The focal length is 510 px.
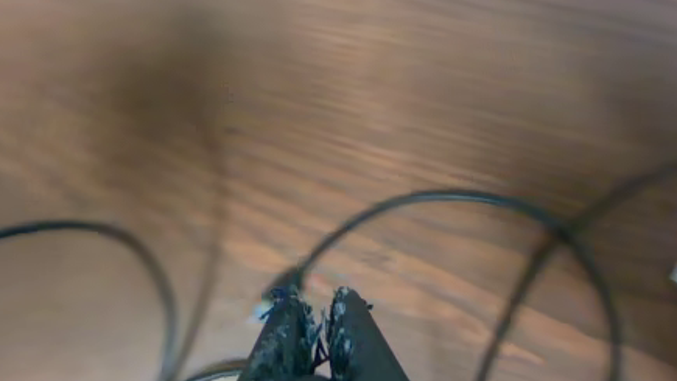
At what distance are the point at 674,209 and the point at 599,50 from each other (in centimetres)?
10.2

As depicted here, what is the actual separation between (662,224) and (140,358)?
291mm

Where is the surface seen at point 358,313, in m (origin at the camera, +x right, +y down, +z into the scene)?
(0.003, 0.020, 0.084)

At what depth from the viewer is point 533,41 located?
316 mm

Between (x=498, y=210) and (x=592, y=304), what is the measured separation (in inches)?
2.53

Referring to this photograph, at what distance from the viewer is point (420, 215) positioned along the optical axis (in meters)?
0.291

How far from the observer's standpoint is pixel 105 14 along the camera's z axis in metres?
0.361

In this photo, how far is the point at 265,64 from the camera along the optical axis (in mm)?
333

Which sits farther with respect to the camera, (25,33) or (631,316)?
(25,33)

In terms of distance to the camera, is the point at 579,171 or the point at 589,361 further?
the point at 579,171

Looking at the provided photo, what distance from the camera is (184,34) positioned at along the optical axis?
347mm

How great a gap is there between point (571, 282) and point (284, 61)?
8.44 inches

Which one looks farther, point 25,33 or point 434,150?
point 25,33

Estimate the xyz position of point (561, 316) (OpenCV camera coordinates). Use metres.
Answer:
(0.113, 0.063, 0.269)

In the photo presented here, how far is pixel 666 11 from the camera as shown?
0.312m

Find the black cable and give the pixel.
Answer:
(444, 196)

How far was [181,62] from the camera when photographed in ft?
1.117

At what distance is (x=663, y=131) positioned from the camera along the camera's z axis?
291 millimetres
